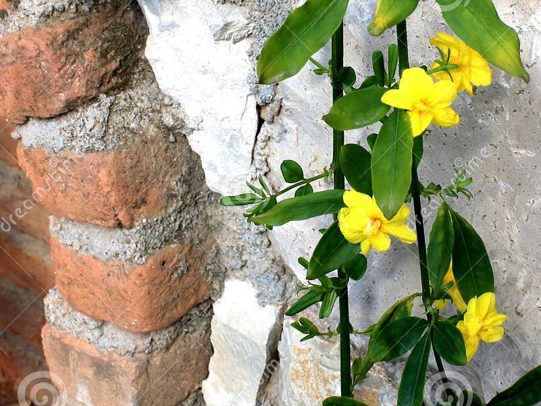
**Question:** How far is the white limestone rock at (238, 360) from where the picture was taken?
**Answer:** The depth is 991mm.

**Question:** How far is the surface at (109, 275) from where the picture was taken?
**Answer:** The depth is 944mm.

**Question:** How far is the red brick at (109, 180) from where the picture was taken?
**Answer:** The depth is 909mm.

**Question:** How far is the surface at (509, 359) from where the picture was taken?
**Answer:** The depth is 828mm.

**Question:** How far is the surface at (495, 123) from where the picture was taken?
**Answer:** The depth is 786mm.

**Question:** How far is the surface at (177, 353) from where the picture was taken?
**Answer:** The depth is 993mm.

